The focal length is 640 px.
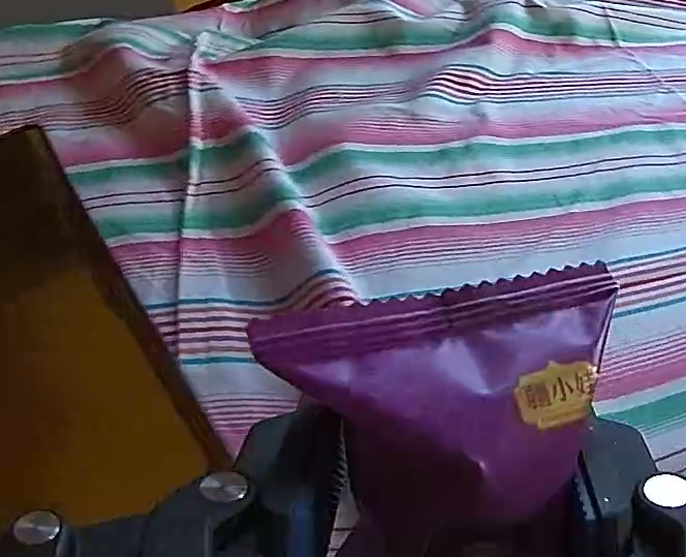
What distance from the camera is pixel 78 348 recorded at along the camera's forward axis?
0.838 feet

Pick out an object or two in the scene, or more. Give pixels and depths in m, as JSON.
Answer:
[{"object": "striped worktop", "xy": [551, 138], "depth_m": 0.358}, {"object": "purple snack packet", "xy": [447, 407], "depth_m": 0.086}]

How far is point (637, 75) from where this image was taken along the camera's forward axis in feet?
1.377

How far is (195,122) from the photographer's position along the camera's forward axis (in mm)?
340

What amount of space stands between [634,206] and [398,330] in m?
0.274

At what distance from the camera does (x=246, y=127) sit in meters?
0.330

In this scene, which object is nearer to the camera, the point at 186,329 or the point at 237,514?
the point at 237,514

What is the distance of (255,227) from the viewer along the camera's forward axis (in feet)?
0.974

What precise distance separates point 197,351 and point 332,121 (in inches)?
6.62

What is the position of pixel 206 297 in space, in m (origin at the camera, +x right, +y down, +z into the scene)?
(-0.059, 0.009, 0.270)

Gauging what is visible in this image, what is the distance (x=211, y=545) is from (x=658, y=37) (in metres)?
0.539

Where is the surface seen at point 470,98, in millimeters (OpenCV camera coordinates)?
(80, -114, 385)

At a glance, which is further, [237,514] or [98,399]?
[98,399]

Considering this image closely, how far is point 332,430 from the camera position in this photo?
10.1 cm

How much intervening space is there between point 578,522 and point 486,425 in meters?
0.020

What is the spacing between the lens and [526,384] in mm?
87

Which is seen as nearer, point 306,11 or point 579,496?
point 579,496

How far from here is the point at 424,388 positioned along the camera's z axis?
0.283ft
